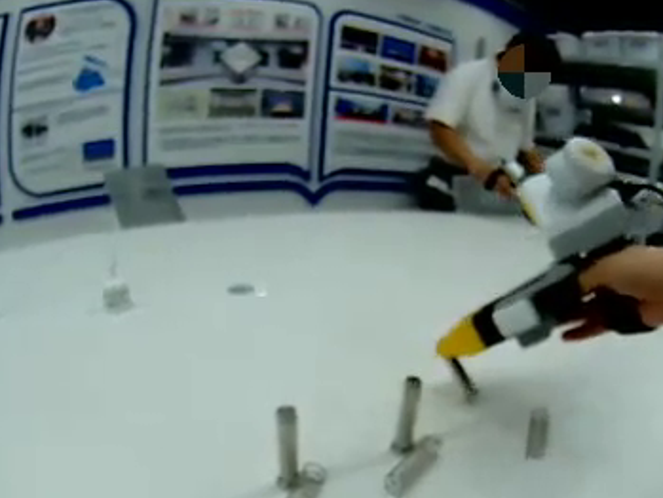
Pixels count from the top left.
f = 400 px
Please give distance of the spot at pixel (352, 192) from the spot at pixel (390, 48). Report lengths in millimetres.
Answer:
Looks like 1013 millimetres.
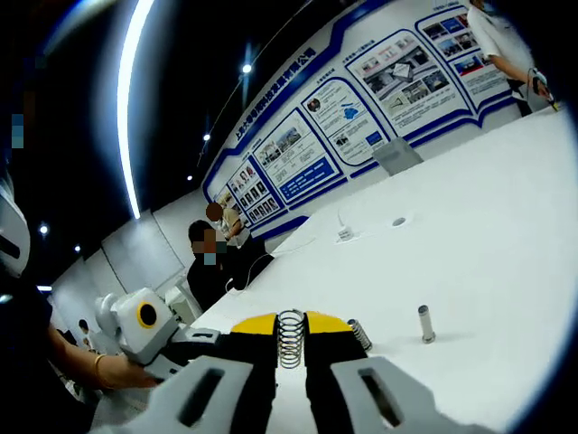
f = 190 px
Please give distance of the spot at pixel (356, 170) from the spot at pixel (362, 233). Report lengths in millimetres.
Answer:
Looks like 1886 millimetres.
